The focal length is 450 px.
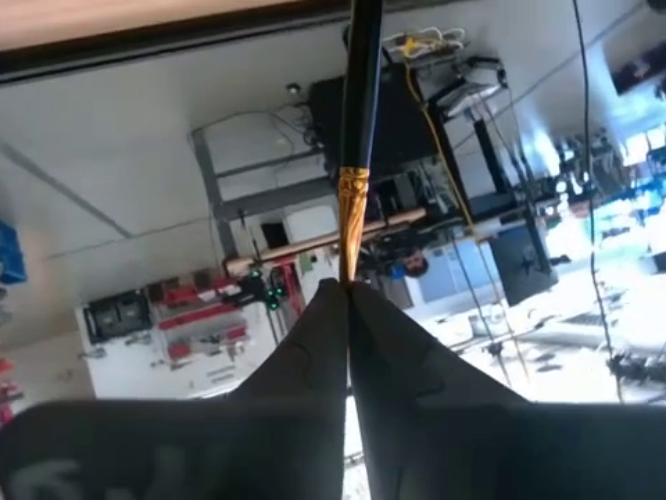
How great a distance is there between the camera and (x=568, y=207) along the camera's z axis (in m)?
4.918

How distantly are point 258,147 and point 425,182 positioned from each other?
115.9 cm

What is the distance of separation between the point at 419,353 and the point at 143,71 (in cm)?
222.8

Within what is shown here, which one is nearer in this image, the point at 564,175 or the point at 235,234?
the point at 235,234

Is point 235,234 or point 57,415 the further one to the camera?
point 235,234

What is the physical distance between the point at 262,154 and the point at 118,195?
1186 mm

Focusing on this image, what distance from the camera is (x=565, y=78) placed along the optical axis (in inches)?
140.73

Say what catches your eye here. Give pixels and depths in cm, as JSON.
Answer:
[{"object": "gold ferrule", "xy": [350, 236], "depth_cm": 11.2}]

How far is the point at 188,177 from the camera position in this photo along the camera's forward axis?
343.3cm

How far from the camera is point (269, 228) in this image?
4.846 meters

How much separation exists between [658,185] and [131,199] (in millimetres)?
4957

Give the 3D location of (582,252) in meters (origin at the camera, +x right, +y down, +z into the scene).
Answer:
(2.662, 0.023, 4.916)

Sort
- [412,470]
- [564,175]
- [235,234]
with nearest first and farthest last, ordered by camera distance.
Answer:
[412,470] < [235,234] < [564,175]

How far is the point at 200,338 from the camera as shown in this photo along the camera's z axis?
17.441 ft

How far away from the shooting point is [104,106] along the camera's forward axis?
2136 mm

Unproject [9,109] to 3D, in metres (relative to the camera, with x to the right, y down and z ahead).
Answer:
(-1.439, -0.626, 1.910)

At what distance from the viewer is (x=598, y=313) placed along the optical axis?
488.5cm

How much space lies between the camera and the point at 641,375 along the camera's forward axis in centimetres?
451.0
